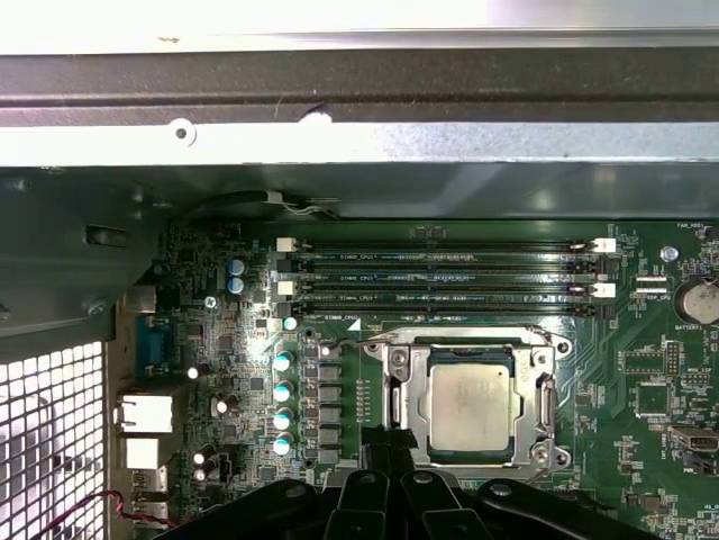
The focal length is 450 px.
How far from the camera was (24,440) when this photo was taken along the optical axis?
0.15 m

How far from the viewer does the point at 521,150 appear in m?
0.07

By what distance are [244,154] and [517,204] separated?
0.14 meters

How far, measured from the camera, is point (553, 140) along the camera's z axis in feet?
0.24

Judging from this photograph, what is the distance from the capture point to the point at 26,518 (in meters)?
0.15

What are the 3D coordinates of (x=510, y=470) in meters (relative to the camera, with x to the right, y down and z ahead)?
(0.074, 0.095, 0.216)

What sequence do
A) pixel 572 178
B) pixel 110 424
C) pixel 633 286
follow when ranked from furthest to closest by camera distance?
pixel 633 286, pixel 110 424, pixel 572 178

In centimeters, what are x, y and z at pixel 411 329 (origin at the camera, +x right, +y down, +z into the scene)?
(2.6, 2.6, 22.1)

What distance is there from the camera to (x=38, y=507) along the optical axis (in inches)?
6.06

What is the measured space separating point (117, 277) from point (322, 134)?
12.3 centimetres

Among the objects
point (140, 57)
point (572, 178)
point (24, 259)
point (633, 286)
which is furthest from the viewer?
point (633, 286)

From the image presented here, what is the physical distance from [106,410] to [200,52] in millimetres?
173

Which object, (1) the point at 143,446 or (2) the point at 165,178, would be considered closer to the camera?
(2) the point at 165,178

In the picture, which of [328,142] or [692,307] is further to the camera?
[692,307]

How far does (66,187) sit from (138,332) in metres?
0.11

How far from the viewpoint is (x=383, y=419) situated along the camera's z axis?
0.22m

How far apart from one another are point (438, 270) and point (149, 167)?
16.2 centimetres

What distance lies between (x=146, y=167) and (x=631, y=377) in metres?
0.23

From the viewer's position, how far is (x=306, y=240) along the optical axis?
0.22 metres

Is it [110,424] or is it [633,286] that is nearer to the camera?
[110,424]

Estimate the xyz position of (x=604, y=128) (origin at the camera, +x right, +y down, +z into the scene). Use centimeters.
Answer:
(4.0, -2.4, 7.2)

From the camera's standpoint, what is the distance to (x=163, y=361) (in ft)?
0.73

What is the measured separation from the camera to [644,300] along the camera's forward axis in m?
0.22
